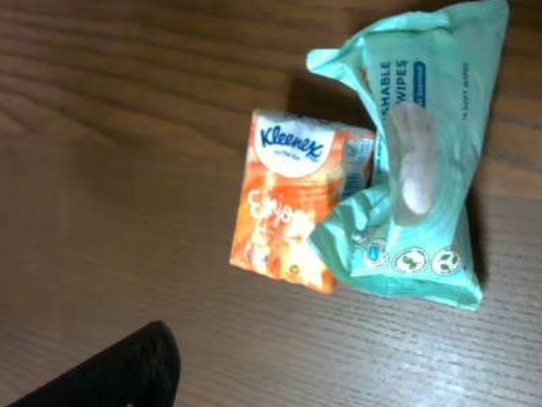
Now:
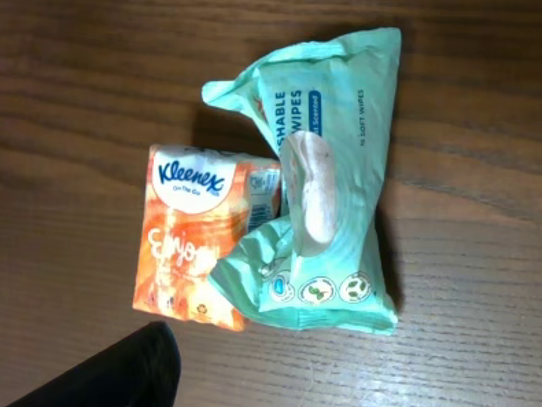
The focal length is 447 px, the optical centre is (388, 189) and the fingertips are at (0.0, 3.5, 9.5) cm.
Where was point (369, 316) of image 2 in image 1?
[456, 290]
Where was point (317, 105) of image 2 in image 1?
[422, 76]
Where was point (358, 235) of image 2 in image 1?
[454, 209]
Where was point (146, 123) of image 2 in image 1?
[244, 88]
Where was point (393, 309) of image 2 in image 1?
[478, 285]
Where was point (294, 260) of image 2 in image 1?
[391, 229]
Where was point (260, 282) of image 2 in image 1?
[352, 248]
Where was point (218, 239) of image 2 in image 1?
[314, 204]
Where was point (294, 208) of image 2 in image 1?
[392, 178]
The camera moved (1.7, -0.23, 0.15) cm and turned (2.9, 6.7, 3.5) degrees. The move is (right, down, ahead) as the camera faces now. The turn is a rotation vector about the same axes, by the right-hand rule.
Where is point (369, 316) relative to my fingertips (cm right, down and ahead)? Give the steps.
In image 1: (456, 290)
Lens distortion: small
Without the rotation = (456, 290) rotated by (-2.9, -6.7, -3.5) degrees = (410, 310)
Disparity in x = 410 − 369 = 41 px
Pixels from centre = 410 − 388 = 22 px
Depth = (focal length × move right − pixels from centre × move ahead) ÷ disparity = (447 × 1.7 − 22 × 0.15) ÷ 41 = (759.9 − 3.3) ÷ 41 = 756.6 ÷ 41 = 18.5 cm
Right of the camera = (x − centre x) × depth ÷ focal length = (369 − 388) × 18.5 ÷ 447 = -0.8 cm
Down from the camera = (y − centre y) × depth ÷ focal length = (316 − 189) × 18.5 ÷ 447 = 5.3 cm
From the fingertips = (right, down, depth) − fingertips = (-0.8, 5.3, 18.5) − (0.0, 3.5, 9.5) = (-0.8, 1.8, 9.0) cm
Would the fingertips close on that exact spot? no
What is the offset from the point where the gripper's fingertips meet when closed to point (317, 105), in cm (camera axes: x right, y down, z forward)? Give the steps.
In image 1: (422, 76)
Lens distortion: small
Without the rotation = (422, 76) rotated by (-2.9, -6.7, -3.5) degrees = (363, 100)
Disparity in x = 363 − 317 = 46 px
Pixels from centre = 363 − 388 = -25 px
Depth = (focal length × move right − pixels from centre × move ahead) ÷ disparity = (447 × 1.7 − (-25) × 0.15) ÷ 46 = (759.9 − (-3.75)) ÷ 46 = 763.65 ÷ 46 = 16.6 cm
Right of the camera = (x − centre x) × depth ÷ focal length = (317 − 388) × 16.6 ÷ 447 = -2.6 cm
Down from the camera = (y − centre y) × depth ÷ focal length = (105 − 189) × 16.6 ÷ 447 = -3.1 cm
From the fingertips = (right, down, depth) − fingertips = (-2.6, -3.1, 16.6) − (0.0, 3.5, 9.5) = (-2.6, -6.6, 7.1) cm
Would the fingertips close on that exact spot? no
